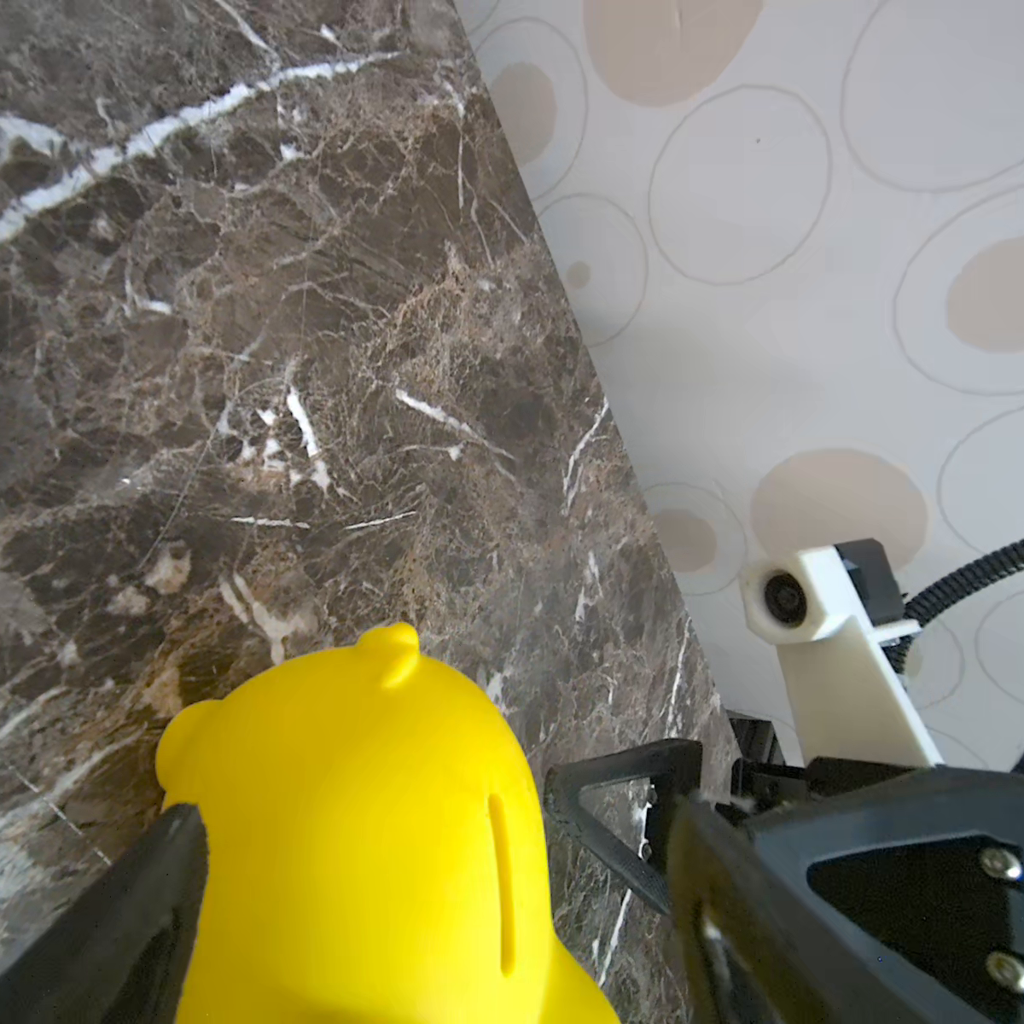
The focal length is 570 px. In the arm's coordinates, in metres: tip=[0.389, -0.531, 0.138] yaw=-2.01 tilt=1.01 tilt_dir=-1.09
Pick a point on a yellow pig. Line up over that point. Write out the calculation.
Yellow pig: pixel (376, 825)
Where the gripper would land: (317, 805)
Offset right in the image ~ 0.010 m
Offset up in the image ~ -0.004 m
Image right, in the arm's axes = (cos(yaw), sin(yaw)) = (cos(-2.01), sin(-2.01)) = (-0.425, -0.905)
Image up, in the arm's axes = (-sin(yaw), cos(yaw)) = (0.905, -0.425)
Move = offset right * image right + offset up * image up = 0.010 * (-0.425, -0.905) + (-0.004) * (0.905, -0.425) = (-0.008, -0.007) m
New position = tip + move = (0.389, -0.531) + (-0.008, -0.007) = (0.381, -0.538) m
Length of the move = sqrt((-0.008)**2 + (-0.007)**2) = 0.011 m
Already lined up (within 0.02 m)? 0.011 < 0.02, so yes
